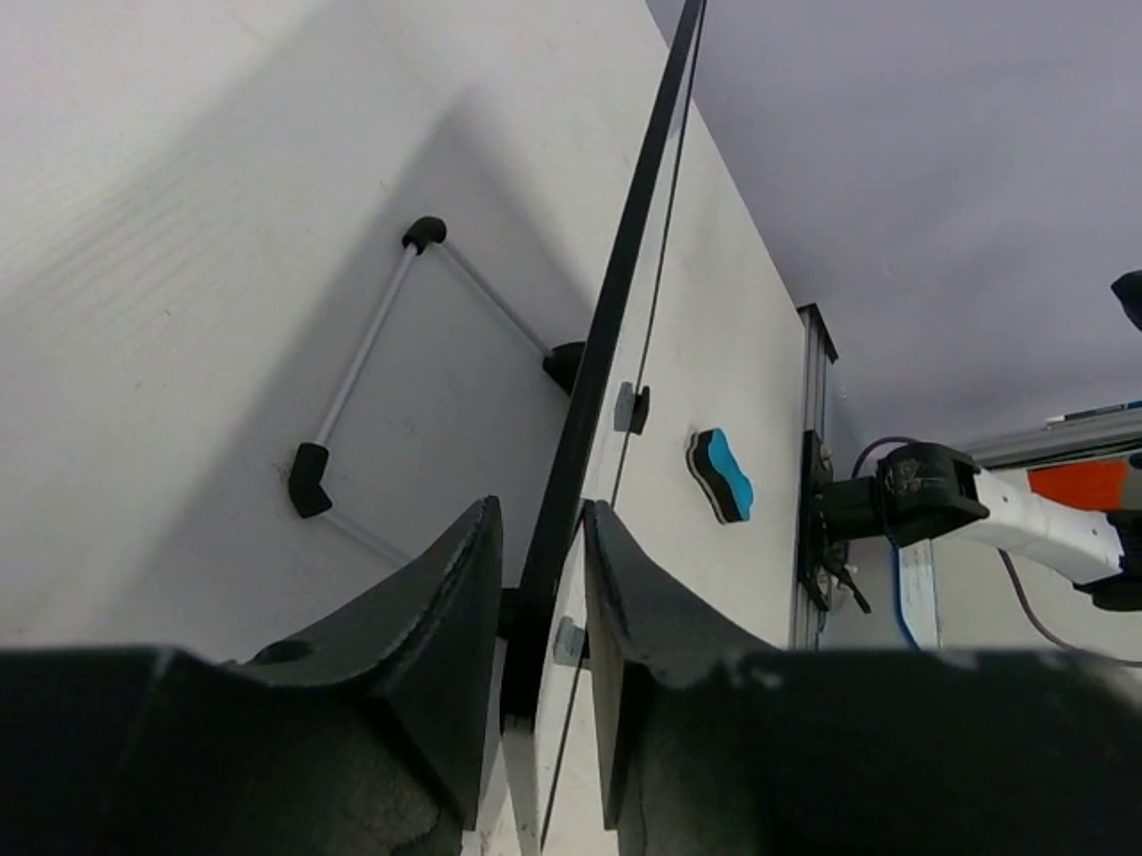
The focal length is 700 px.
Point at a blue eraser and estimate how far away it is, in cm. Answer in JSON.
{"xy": [711, 462], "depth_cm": 50.3}
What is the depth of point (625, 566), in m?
0.105
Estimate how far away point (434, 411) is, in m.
0.308
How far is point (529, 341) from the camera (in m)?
0.379
